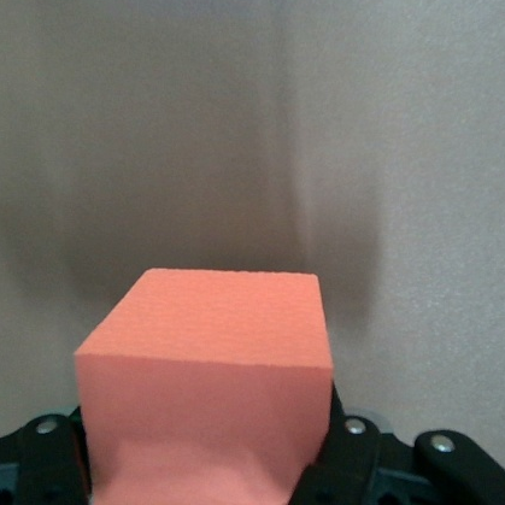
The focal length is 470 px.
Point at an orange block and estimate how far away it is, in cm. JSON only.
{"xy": [206, 371], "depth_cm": 10.5}
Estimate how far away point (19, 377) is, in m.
0.196
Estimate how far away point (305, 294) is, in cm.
14.1
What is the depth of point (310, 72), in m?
0.157
